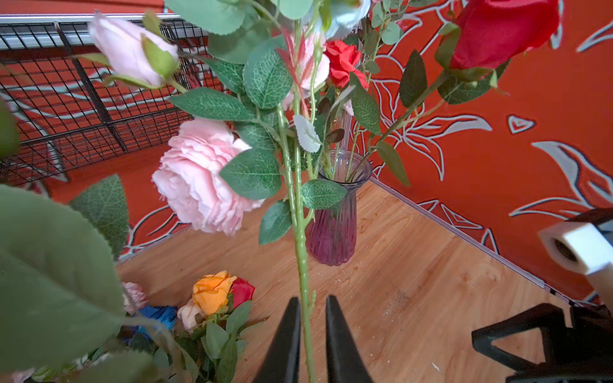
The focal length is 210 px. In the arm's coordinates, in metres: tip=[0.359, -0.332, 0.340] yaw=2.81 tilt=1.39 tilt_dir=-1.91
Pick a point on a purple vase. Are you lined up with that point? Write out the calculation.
Purple vase: pixel (331, 232)
Where the gripper would land, going straight down: below the picture
Offset right in the picture ≈ 0.049 m
Offset up in the picture ≈ 0.233 m
Picture right, in the arm's axes = (cos(yaw), sin(yaw)) = (cos(2.81), sin(2.81)) = (-0.946, 0.326)
Picture up, in the arm's axes = (-sin(yaw), cos(yaw)) = (-0.326, -0.946)
Move = offset right × picture right + offset up × picture up = 0.049 × (-0.946, 0.326) + 0.233 × (-0.326, -0.946) = (-0.122, -0.204) m
Target = tip + move = (0.359, -0.332) + (-0.122, -0.204) = (0.237, -0.536) m
Distance to move = √((-0.122)² + (-0.204)²) = 0.238 m
Lined up (within 0.02 m)? 0.238 ≥ 0.02, so no
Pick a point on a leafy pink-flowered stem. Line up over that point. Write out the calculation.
Leafy pink-flowered stem: pixel (300, 238)
Where the gripper would land, going straight down: below the picture
Offset right in the picture ≈ -0.005 m
Offset up in the picture ≈ 0.049 m
Picture right, in the arm's axes = (cos(yaw), sin(yaw)) = (cos(2.81), sin(2.81)) = (-0.946, 0.326)
Picture up, in the arm's axes = (-sin(yaw), cos(yaw)) = (-0.326, -0.946)
Move = offset right × picture right + offset up × picture up = -0.005 × (-0.946, 0.326) + 0.049 × (-0.326, -0.946) = (-0.011, -0.048) m
Target = tip + move = (0.359, -0.332) + (-0.011, -0.048) = (0.348, -0.380) m
Distance to move = √((-0.011)² + (-0.048)²) = 0.049 m
Lined up already (within 0.02 m)? 0.049 ≥ 0.02, so no
